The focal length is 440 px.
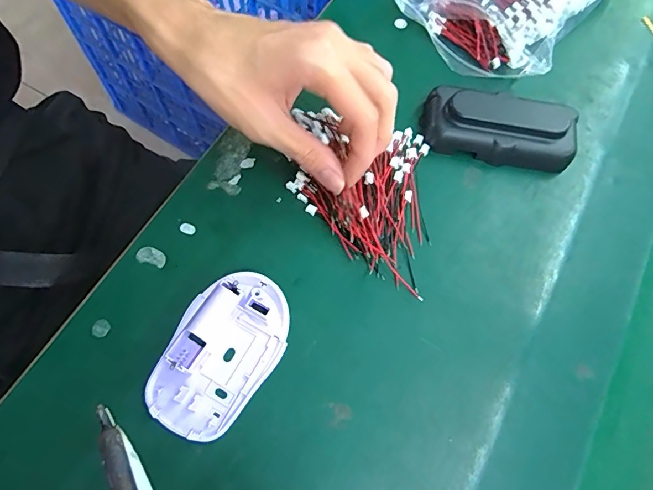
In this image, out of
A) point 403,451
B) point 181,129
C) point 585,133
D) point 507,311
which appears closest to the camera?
point 403,451

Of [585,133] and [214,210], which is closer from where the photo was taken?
[214,210]

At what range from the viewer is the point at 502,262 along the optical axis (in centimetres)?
29.6

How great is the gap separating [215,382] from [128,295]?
8.0 centimetres

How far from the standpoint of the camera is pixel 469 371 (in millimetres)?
268

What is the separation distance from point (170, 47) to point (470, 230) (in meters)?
0.219

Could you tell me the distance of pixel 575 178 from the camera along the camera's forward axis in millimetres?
323

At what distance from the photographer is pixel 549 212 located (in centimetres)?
31.2

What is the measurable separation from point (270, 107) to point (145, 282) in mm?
135

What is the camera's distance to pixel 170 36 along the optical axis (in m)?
0.249

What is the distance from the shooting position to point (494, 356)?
27.1 cm

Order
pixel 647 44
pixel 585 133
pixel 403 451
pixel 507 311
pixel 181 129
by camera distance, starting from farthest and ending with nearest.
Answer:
pixel 181 129 > pixel 647 44 > pixel 585 133 > pixel 507 311 > pixel 403 451

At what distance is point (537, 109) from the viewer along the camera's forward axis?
0.314 meters

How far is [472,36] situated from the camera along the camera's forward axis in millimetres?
359

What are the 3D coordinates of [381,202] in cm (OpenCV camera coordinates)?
(3.7, -2.9, 30.0)

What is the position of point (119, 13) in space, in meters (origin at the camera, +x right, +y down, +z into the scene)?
(-0.128, -0.143, 0.275)

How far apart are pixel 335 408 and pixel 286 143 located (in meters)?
0.158

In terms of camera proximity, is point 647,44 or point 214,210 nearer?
point 214,210

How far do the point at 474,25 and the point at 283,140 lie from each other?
0.676ft

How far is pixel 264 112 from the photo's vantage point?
0.827ft

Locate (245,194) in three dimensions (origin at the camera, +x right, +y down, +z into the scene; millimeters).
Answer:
(-56, -35, 310)

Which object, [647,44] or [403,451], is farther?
[647,44]

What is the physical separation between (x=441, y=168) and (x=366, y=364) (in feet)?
0.495
